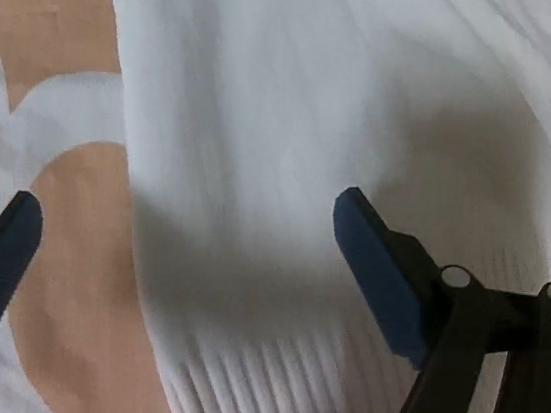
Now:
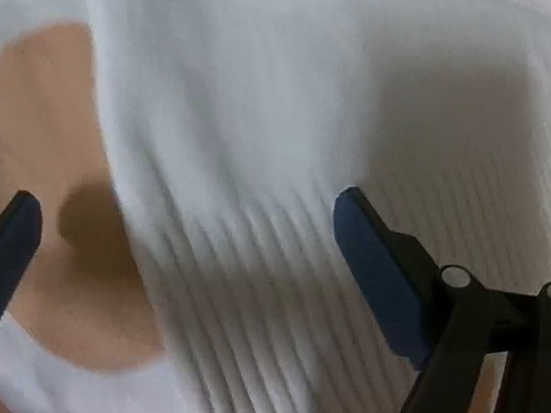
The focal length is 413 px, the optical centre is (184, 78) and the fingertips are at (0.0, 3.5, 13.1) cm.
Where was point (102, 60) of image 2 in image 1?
[136, 180]
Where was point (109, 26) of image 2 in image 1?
[142, 144]
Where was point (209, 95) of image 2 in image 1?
[231, 231]
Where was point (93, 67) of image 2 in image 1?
[129, 191]
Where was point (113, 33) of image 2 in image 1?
[146, 152]
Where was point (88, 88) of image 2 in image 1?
[125, 215]
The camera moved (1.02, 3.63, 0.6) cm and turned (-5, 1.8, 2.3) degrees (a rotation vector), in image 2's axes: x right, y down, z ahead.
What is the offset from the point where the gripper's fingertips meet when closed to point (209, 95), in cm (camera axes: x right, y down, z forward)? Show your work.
Match in image 1: (231, 231)
Lens distortion: too large to triangulate
Depth ≈ 14.8 cm
Right of the camera = (x - centre x) · depth / focal length = (209 - 184) · 14.8 / 413 = 0.9 cm
Down from the camera = (y - centre y) · depth / focal length = (95 - 78) · 14.8 / 413 = 0.6 cm
Offset = (right, down, depth) - fingertips = (0.9, 0.6, 14.8) - (0.0, 3.5, 13.1) = (0.9, -2.9, 1.7) cm
Between the fingers? no
